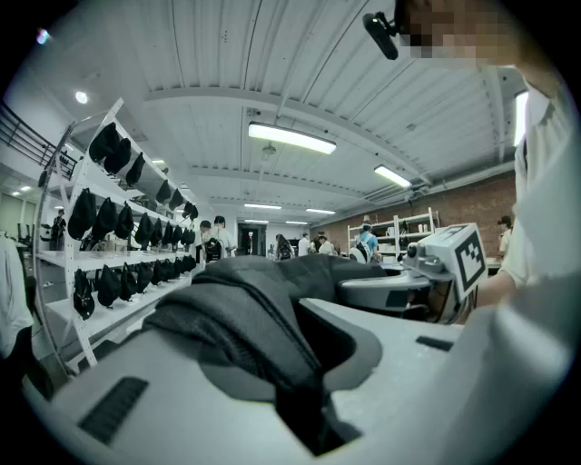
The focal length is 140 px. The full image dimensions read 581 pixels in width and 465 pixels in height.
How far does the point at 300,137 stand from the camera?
1.564 metres

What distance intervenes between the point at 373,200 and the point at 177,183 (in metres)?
5.218

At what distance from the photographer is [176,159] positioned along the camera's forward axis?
2120 mm

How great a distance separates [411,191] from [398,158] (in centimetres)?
176.2

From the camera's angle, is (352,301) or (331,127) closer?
(352,301)

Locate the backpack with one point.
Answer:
(272, 281)

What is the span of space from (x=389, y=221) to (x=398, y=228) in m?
0.445

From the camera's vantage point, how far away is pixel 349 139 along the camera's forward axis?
1957mm

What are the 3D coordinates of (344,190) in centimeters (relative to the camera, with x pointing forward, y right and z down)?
(391.1, 166.9, -129.5)

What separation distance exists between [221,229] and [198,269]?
2.935 ft

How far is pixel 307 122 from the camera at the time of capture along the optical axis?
1666 millimetres

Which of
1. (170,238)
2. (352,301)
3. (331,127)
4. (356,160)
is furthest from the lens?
(356,160)

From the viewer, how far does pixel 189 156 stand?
7.377 feet

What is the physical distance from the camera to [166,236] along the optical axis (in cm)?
123.7

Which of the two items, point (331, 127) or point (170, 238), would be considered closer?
point (170, 238)

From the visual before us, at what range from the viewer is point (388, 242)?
381.5 cm

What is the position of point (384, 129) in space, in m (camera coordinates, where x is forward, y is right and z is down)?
(1.580, 1.478, -1.615)

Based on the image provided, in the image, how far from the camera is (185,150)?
203.8 cm
